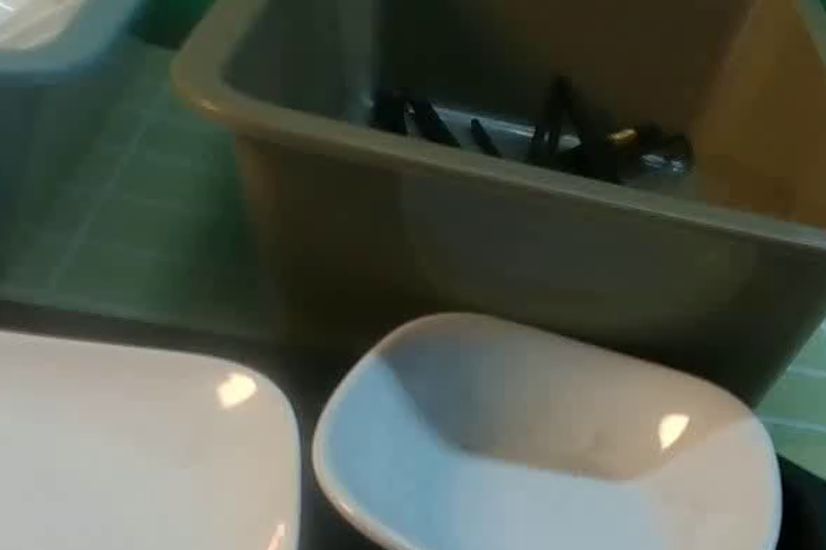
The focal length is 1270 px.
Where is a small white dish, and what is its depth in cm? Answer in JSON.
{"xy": [543, 465], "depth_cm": 39.0}
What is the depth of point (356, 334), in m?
0.414
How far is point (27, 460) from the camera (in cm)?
34.1
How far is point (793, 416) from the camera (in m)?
0.459
